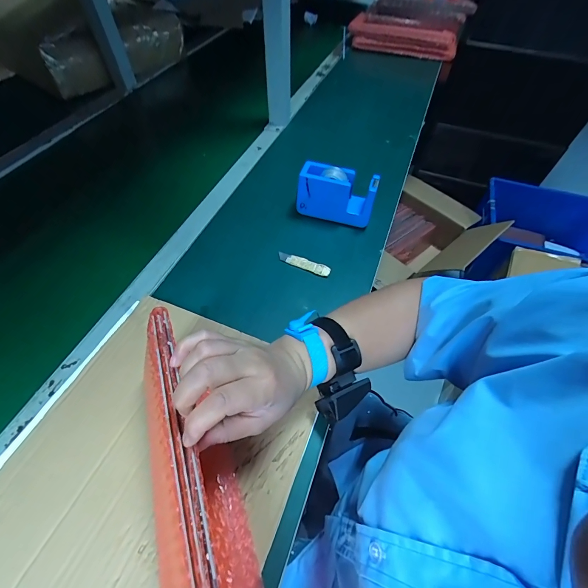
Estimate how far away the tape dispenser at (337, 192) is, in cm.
54.7
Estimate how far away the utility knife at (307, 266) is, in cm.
51.2
